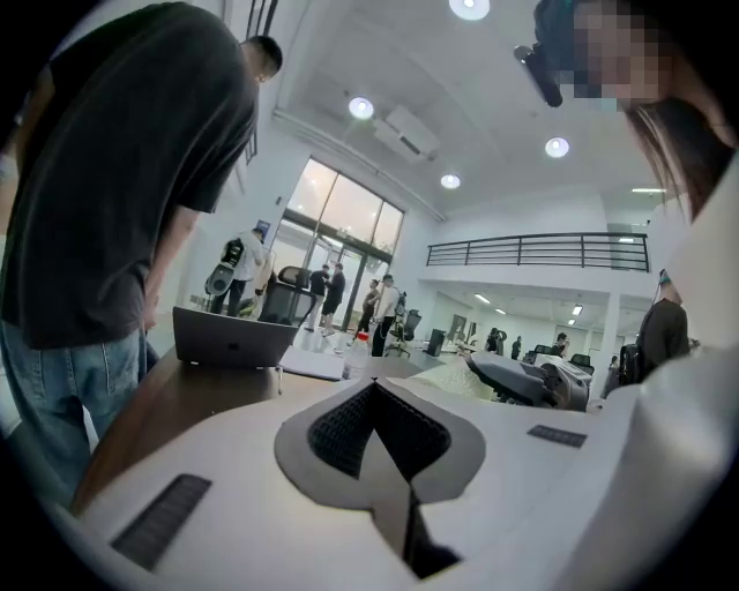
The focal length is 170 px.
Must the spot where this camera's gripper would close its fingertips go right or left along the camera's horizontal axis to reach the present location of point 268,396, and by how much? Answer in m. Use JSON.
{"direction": "left", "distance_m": 0.286}

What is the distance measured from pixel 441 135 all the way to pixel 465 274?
3.524 meters

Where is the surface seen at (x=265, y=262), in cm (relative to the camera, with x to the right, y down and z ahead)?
(-202.2, -55.3, 297.0)

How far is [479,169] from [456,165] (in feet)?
1.975

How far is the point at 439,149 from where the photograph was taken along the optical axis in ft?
11.326

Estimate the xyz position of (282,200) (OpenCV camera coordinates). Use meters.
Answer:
(-1.935, -1.976, 3.265)

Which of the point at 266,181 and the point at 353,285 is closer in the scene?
the point at 266,181

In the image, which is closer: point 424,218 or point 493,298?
point 493,298

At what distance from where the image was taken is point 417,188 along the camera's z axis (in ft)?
15.356

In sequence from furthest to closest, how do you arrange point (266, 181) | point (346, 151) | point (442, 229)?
point (442, 229), point (346, 151), point (266, 181)

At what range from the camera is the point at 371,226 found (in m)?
4.768

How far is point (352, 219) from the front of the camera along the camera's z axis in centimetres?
446.6

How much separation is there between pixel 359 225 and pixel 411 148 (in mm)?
2304

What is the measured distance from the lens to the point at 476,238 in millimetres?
4342

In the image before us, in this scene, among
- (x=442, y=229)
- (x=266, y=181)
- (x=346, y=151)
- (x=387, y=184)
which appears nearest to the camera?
(x=266, y=181)

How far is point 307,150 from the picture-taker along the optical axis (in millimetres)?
3366

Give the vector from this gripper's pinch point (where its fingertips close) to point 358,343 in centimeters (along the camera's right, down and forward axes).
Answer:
(-4.9, 10.0, 39.5)

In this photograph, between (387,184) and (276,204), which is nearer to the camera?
(276,204)

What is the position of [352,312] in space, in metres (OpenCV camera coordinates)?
(-0.538, 0.563, 4.760)

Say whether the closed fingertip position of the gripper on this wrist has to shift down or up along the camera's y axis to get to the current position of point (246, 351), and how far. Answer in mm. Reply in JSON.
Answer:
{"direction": "down", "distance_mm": 110}

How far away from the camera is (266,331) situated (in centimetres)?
39.3

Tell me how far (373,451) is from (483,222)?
5571 mm

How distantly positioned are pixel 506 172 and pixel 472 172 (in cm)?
86.3

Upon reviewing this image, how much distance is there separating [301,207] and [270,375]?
13.741 ft

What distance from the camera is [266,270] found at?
299.9 cm

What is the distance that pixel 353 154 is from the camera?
143.28 inches

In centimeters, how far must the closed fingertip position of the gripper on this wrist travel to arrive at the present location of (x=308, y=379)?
55.7
